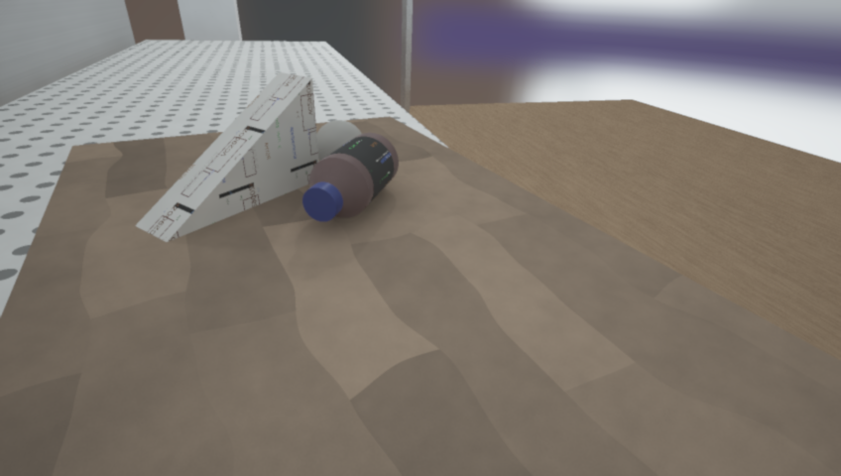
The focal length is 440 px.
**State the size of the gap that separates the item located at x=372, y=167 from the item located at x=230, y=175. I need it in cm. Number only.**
3.1

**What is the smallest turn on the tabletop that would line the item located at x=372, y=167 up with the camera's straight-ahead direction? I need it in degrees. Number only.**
15

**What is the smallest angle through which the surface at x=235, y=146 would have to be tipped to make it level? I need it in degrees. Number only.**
32

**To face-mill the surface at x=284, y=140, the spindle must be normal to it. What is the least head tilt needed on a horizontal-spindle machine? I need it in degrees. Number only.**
0

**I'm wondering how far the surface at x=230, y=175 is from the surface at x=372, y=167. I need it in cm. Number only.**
12.3

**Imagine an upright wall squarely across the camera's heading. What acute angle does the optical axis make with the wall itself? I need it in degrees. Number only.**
61

